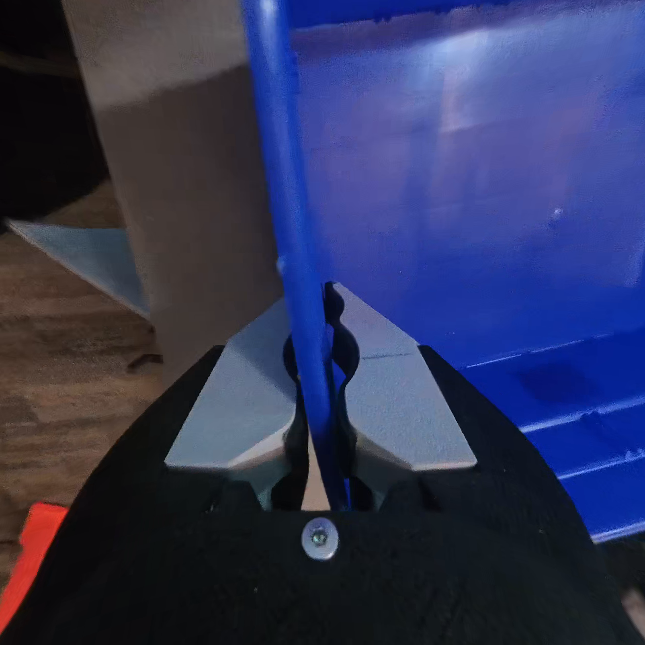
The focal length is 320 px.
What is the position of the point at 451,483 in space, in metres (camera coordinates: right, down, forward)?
(0.025, 0.031, 0.064)

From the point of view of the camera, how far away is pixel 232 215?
0.170 meters

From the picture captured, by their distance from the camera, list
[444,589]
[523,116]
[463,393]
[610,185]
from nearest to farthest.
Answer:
[444,589] → [463,393] → [523,116] → [610,185]

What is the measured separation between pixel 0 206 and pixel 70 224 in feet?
2.418

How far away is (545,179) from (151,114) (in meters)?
0.201

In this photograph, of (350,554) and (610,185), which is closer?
(350,554)

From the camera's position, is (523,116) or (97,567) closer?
(97,567)

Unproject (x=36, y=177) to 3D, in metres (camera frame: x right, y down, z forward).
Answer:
(-0.299, -0.152, 0.336)

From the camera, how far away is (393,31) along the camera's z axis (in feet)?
0.433

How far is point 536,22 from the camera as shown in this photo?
13.7 cm

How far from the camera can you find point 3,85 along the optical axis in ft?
1.344

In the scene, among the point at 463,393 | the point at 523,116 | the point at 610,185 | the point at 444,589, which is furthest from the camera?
the point at 610,185

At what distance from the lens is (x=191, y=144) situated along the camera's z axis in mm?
151

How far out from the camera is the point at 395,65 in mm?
138

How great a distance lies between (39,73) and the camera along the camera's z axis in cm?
52.2

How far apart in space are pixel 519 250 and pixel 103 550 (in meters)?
0.222

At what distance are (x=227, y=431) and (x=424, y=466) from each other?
4.2cm

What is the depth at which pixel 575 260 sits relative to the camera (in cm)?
20.1

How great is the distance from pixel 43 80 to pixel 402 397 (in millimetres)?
753

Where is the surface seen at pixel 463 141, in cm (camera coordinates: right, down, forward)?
(7.0, -9.0, 15.8)

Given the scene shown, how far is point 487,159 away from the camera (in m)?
0.164

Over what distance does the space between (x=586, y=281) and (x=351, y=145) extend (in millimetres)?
178

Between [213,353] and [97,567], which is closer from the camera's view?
[97,567]
